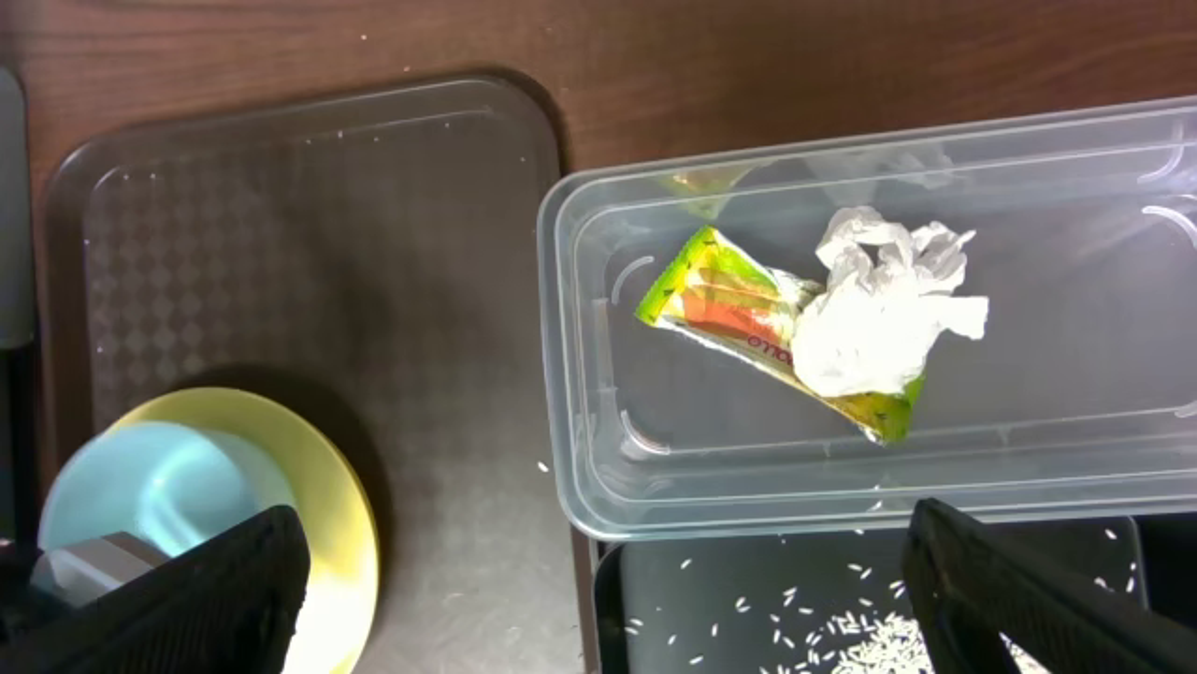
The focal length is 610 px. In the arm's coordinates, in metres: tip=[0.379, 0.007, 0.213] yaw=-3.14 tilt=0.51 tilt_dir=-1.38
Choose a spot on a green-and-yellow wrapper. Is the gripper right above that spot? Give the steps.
Green-and-yellow wrapper: at (721, 298)
Going straight down, the gripper lands at: (639, 434)
Offset right in the image ≈ 0.039 m
Offset up in the image ≈ 0.065 m
Image right, in the arm's axes = (cos(yaw), sin(yaw)) = (cos(-3.14), sin(-3.14)) = (-1.000, -0.002)
Image up, in the arm's axes = (-sin(yaw), cos(yaw)) = (0.002, -1.000)
Move = offset right · image right + offset up · image up = 0.039 · (-1.000, -0.002) + 0.065 · (0.002, -1.000) = (-0.039, -0.065) m
New position = tip + move = (0.379, 0.007) + (-0.039, -0.065) = (0.340, -0.058) m
Distance to move = √((-0.039)² + (-0.065)²) = 0.076 m
Lined up (within 0.02 m)? 0.076 ≥ 0.02, so no
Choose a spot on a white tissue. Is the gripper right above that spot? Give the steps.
White tissue: at (879, 307)
Going straight down, the gripper lands at: (639, 434)
Offset right in the image ≈ 0.104 m
Offset up in the image ≈ 0.058 m
Image right, in the arm's axes = (cos(yaw), sin(yaw)) = (cos(-3.14), sin(-3.14)) = (-1.000, -0.002)
Image up, in the arm's axes = (-sin(yaw), cos(yaw)) = (0.002, -1.000)
Move = offset right · image right + offset up · image up = 0.104 · (-1.000, -0.002) + 0.058 · (0.002, -1.000) = (-0.104, -0.058) m
New position = tip + move = (0.379, 0.007) + (-0.104, -0.058) = (0.275, -0.051) m
Distance to move = √((-0.104)² + (-0.058)²) = 0.119 m
Lined up (within 0.02 m)? 0.119 ≥ 0.02, so no
